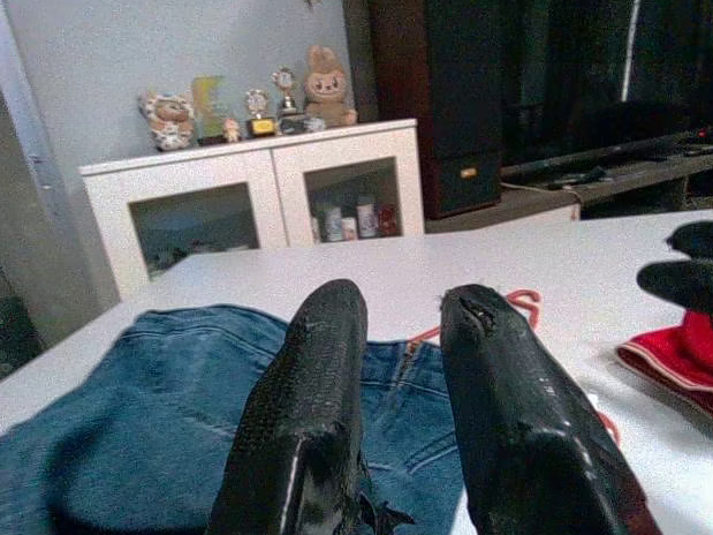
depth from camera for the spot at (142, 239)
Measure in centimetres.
97.0

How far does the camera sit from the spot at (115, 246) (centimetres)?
94.5

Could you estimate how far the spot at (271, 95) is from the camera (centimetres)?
131.9

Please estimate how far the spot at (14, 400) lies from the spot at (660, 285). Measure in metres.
0.507

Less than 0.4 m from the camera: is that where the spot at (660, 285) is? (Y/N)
Y

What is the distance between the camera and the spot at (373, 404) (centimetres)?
32.6

